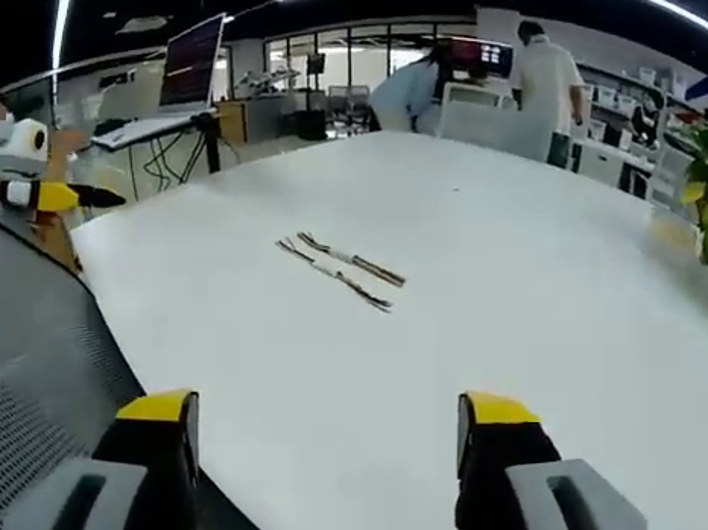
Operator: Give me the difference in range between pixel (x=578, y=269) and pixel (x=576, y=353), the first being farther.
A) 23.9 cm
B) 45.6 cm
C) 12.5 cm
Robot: C) 12.5 cm
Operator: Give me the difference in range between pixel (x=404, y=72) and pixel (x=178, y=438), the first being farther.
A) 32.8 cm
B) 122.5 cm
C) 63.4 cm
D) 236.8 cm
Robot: D) 236.8 cm
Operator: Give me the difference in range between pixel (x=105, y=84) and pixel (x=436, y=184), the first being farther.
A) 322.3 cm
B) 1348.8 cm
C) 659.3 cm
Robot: A) 322.3 cm
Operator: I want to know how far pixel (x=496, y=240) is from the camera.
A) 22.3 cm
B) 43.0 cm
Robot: B) 43.0 cm
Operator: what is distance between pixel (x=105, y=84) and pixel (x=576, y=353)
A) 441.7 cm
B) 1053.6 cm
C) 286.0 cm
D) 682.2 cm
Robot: D) 682.2 cm
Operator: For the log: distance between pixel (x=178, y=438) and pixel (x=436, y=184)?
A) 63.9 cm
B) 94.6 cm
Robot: A) 63.9 cm
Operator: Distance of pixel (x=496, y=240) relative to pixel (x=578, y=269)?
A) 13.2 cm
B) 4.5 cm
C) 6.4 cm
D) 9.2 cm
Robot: A) 13.2 cm
